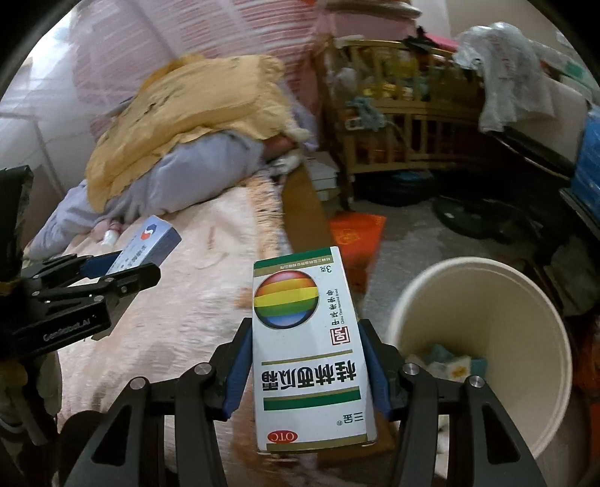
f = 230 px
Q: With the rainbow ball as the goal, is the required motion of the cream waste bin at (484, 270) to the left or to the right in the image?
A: Left.
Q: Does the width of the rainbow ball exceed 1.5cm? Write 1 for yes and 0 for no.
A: 1
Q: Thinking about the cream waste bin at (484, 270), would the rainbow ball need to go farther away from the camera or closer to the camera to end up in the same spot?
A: Farther.
